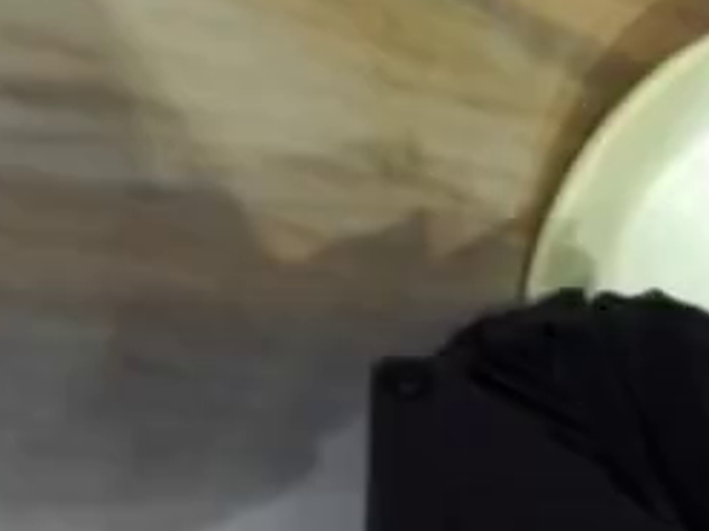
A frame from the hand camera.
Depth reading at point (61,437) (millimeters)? ~144 mm
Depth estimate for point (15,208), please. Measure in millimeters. ~129 mm
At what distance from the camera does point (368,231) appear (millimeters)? ~173 mm
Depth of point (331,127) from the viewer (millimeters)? ~161 mm
